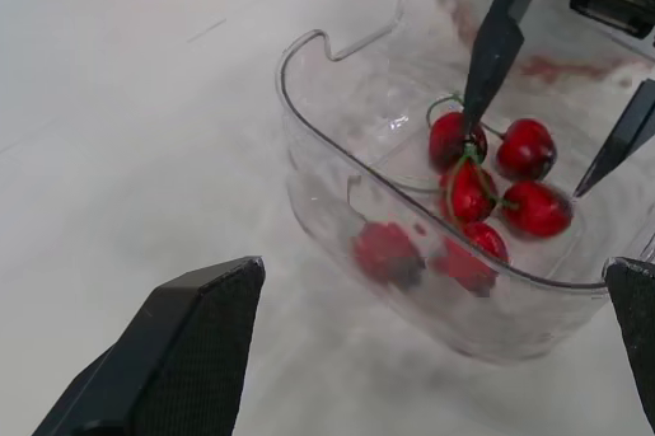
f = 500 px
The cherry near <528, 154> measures 28 millimetres across.
